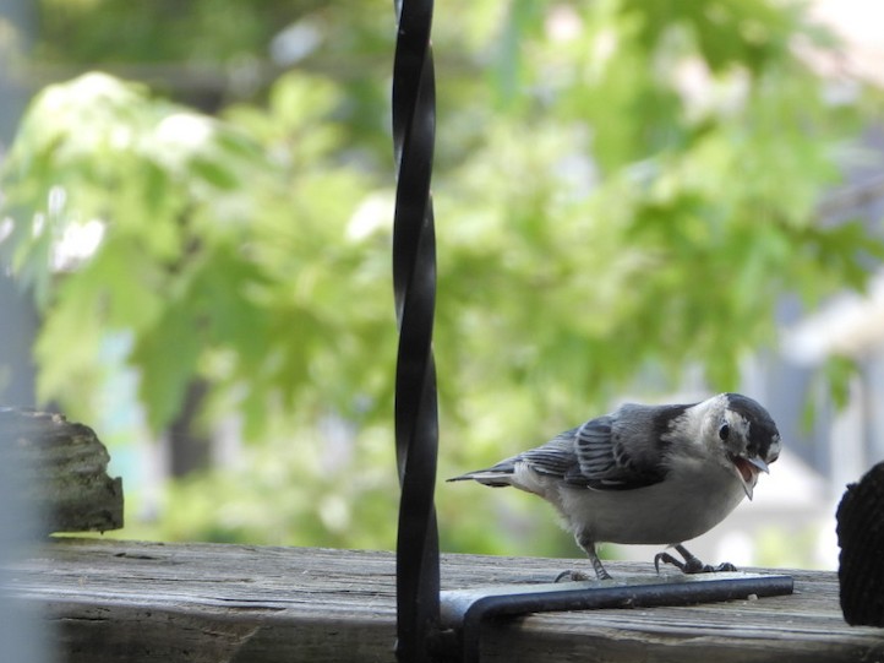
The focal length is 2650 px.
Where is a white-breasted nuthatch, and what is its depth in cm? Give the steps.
Pixel: (647, 473)
Edge pixels: (449, 479), (779, 450)
Apparent size = √((779 − 449)² + (479 − 450)²) = 331 px
True size ≈ 14.7 cm
Distance = focal length × true size / apparent size = 2650 × 14.7 / 331 = 117.7 cm
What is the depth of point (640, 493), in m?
1.174
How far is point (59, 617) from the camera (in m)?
0.967
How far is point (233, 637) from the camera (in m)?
0.933
